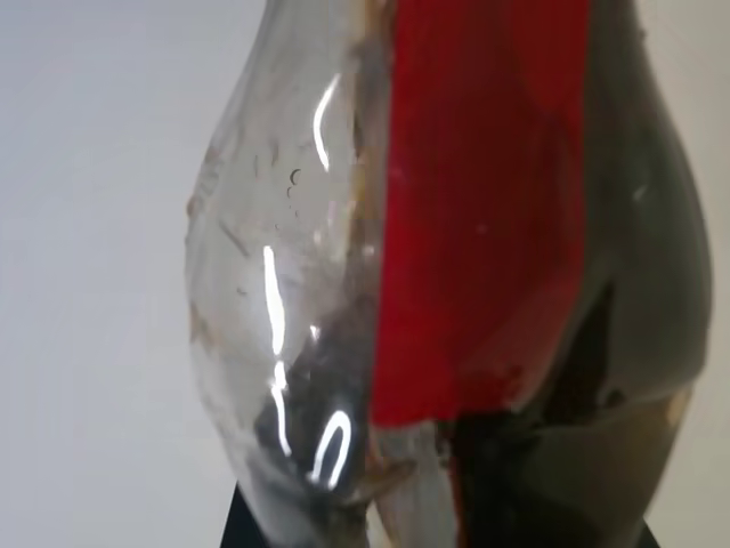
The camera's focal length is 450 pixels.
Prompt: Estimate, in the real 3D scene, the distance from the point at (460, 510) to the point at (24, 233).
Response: Somewhere around 35.8 cm.

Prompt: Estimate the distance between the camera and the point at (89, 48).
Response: It's roughly 30.9 cm from the lens.

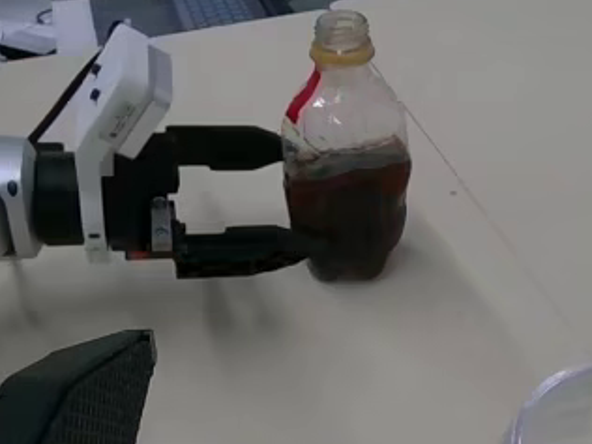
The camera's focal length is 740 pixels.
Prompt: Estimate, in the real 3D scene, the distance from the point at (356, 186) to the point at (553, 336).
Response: Somewhere around 13.4 cm.

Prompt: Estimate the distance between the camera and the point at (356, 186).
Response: It's roughly 39.0 cm from the lens.

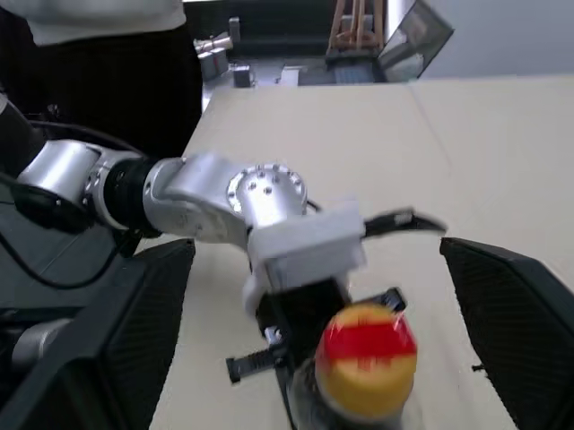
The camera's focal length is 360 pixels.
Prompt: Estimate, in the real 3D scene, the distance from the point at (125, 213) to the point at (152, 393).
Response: Somewhere around 22.9 cm.

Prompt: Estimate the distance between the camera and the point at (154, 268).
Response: It's roughly 7.7 cm from the lens.

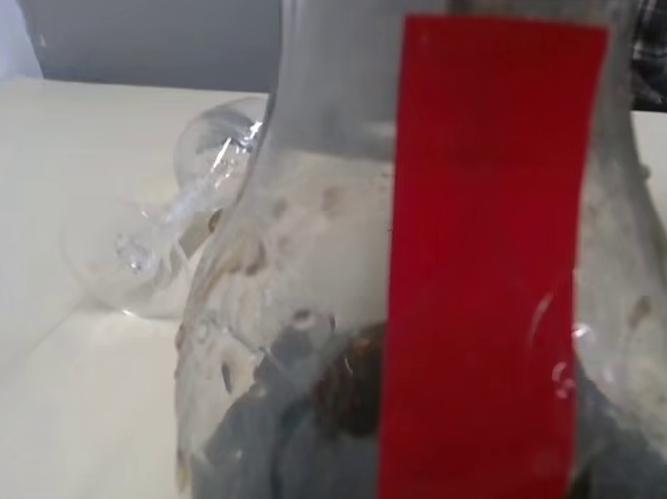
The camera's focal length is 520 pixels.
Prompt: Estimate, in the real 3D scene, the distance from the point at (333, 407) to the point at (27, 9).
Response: Somewhere around 76.5 cm.

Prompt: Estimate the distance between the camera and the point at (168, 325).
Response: It's roughly 26.1 cm from the lens.

